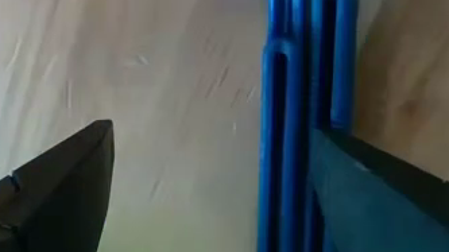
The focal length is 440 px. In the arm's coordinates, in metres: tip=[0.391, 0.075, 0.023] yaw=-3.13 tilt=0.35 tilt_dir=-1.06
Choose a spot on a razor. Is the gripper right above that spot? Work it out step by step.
Razor: pixel (298, 97)
Where the gripper would land: (217, 142)
Offset right in the image ≈ 0.020 m
Offset up in the image ≈ 0.014 m
Image right, in the arm's axes = (cos(yaw), sin(yaw)) = (cos(-3.13), sin(-3.13)) = (-1.000, -0.012)
Image up, in the arm's axes = (-sin(yaw), cos(yaw)) = (0.012, -1.000)
Move = offset right · image right + offset up · image up = 0.020 · (-1.000, -0.012) + 0.014 · (0.012, -1.000) = (-0.020, -0.014) m
New position = tip + move = (0.391, 0.075) + (-0.020, -0.014) = (0.371, 0.061) m
Distance to move = √((-0.020)² + (-0.014)²) = 0.024 m
Lined up (within 0.02 m)? 0.024 ≥ 0.02, so no
